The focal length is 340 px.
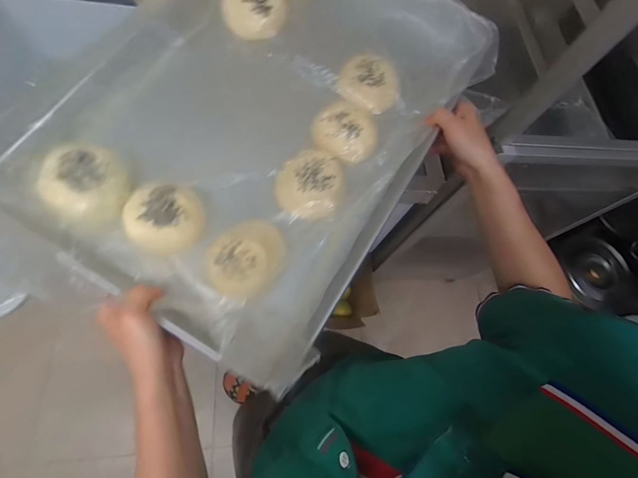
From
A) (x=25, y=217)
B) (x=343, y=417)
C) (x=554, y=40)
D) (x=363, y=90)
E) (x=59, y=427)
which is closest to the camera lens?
(x=343, y=417)

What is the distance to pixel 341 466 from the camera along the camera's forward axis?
24.6 centimetres

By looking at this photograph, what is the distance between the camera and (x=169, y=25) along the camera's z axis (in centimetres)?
46.9

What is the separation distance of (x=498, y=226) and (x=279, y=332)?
0.31m

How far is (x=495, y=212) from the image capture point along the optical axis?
0.43m

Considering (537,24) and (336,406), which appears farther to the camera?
(537,24)

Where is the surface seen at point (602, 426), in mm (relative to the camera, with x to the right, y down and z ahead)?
(151, 100, 180)

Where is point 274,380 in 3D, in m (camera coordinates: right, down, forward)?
(-0.045, 0.143, 0.343)

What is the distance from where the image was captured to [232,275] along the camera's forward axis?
1.303 feet

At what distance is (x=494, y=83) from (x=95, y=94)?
71.6cm

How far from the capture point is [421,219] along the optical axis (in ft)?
3.09

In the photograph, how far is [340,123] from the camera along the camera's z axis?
46.1cm

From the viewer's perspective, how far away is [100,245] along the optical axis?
37.9cm

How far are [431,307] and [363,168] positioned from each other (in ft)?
4.88

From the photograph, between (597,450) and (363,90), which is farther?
(363,90)

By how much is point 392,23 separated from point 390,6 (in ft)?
0.08

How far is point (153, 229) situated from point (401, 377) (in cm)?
30.5

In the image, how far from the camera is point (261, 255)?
1.302 feet

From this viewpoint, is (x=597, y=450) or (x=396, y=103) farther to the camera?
(x=396, y=103)

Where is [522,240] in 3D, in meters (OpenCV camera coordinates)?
(0.250, 0.001, 0.417)

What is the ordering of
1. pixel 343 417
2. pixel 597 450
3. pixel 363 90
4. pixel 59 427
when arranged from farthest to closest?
1. pixel 59 427
2. pixel 363 90
3. pixel 343 417
4. pixel 597 450

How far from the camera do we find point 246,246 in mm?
400

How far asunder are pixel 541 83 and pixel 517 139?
0.09m
